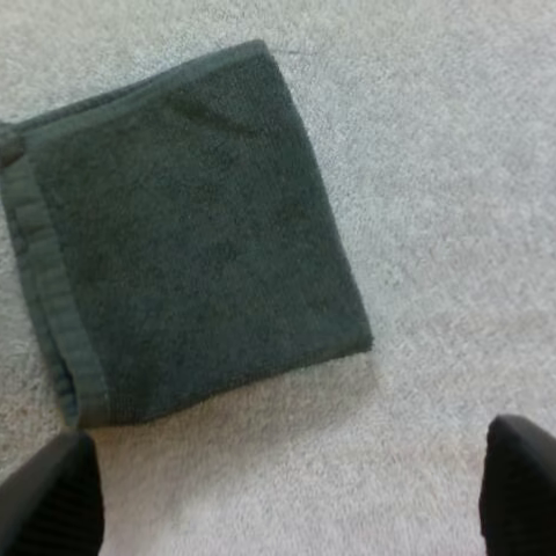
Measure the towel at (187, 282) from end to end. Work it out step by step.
Physical size ≈ 14.3 cm
Edge pixels: (124, 88), (222, 389)
Size in the image = sqrt((222 - 124)^2 + (389 - 88)^2) = 317 px
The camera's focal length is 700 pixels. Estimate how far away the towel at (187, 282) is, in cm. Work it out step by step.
Depth = focal length * physical size / size in the image = 700 * 14.3 / 317 = 31.6 cm
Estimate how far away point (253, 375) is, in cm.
30.6
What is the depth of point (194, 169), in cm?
31.6
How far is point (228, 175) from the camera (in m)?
0.314
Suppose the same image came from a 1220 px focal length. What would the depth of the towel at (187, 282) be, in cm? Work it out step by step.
Depth = focal length * physical size / size in the image = 1220 * 14.3 / 317 = 55.0 cm
